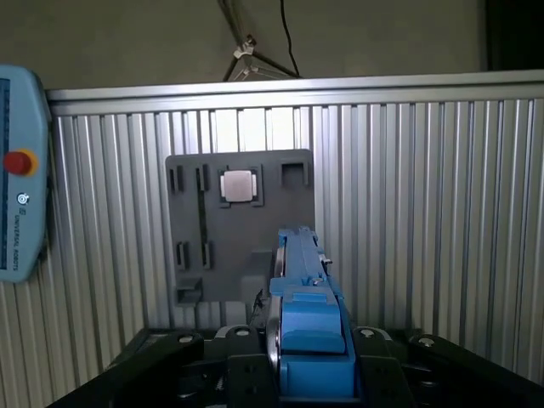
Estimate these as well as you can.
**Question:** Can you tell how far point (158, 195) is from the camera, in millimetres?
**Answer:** Approximately 483 mm

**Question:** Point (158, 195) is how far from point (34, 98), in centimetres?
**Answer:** Approximately 20.1 cm

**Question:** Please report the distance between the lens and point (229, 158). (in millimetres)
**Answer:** Approximately 467 mm

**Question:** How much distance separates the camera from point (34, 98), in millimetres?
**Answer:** Approximately 436 mm

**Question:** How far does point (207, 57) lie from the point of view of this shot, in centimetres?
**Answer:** Approximately 120.2 cm

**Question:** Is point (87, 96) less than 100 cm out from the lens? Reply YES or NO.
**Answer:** YES

